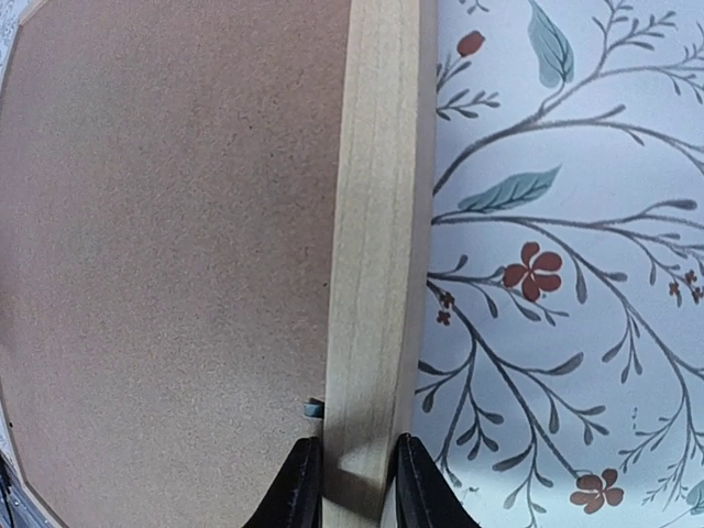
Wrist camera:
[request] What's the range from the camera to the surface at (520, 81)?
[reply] 9.0 centimeters
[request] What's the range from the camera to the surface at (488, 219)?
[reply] 9.6 centimeters
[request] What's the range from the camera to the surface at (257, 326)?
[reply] 11.6 centimeters
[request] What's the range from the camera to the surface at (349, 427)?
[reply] 8.8 centimeters
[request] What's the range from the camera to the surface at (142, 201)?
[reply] 12.9 centimeters
